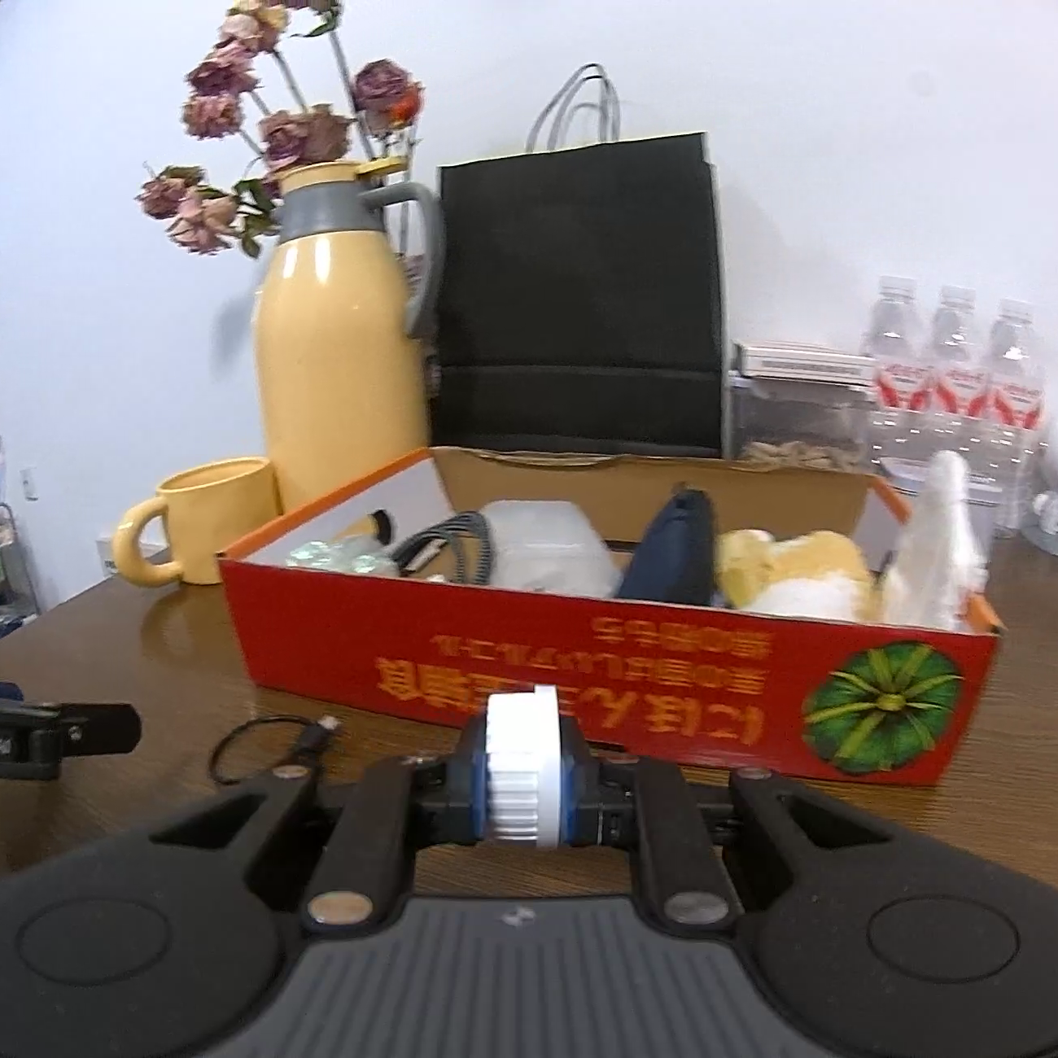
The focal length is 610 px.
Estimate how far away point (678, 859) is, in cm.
6.5
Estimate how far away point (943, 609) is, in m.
0.188
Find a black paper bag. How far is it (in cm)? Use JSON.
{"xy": [576, 292], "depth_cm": 46.5}
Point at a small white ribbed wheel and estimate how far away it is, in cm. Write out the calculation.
Location: (521, 768)
Edges: (487, 769), (561, 766)
Size in the image = √((561 - 487)² + (769 - 766)²) = 74 px
Actual size ≈ 1.3 cm
Distance from the camera = focal length × actual size / size in the image = 610 × 1.3 / 74 = 10.7 cm
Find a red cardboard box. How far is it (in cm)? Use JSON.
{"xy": [601, 659], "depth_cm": 21.1}
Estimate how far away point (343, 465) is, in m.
0.441
